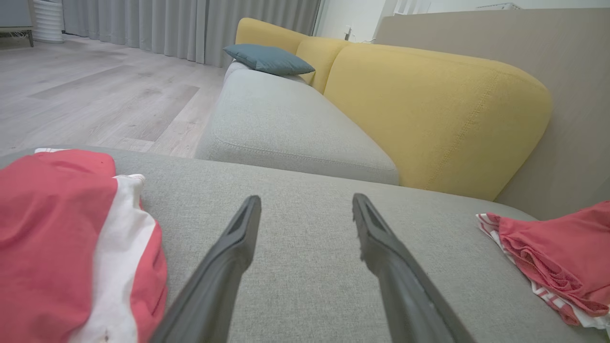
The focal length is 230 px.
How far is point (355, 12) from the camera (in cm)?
196.8
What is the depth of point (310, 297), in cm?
19.9
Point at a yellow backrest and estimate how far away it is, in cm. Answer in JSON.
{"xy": [452, 110], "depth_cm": 60.1}
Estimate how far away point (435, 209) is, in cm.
40.9
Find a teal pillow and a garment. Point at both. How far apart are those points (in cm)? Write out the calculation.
Teal pillow: at (269, 60), depth ≈ 148.1 cm
Garment: at (83, 267), depth ≈ 14.4 cm
Difference across the image ≈ 84.1 cm
Depth difference = 148.1 − 14.4 = 133.7 cm
Distance = √(difference across the image² + depth difference²) = √(84.1² + 133.7²) = 158.0 cm
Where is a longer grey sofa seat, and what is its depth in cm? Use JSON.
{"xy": [308, 296], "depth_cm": 20.0}
